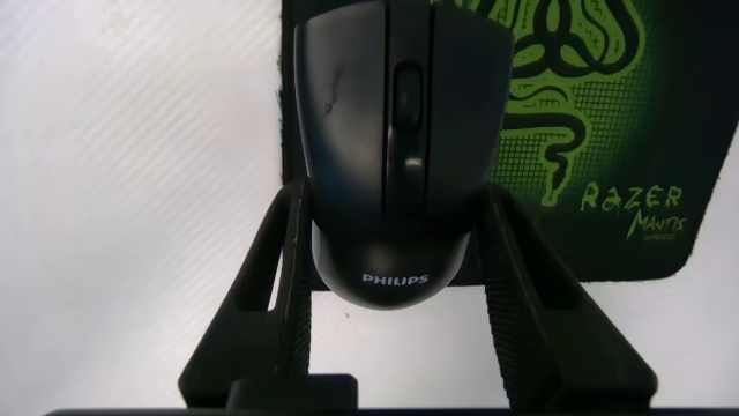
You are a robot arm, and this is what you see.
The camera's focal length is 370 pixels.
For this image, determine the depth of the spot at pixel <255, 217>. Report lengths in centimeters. 20.7 centimeters.
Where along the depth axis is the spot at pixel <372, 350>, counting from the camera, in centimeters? 24.6 centimeters.
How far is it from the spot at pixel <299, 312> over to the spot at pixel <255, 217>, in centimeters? 13.3 centimeters.
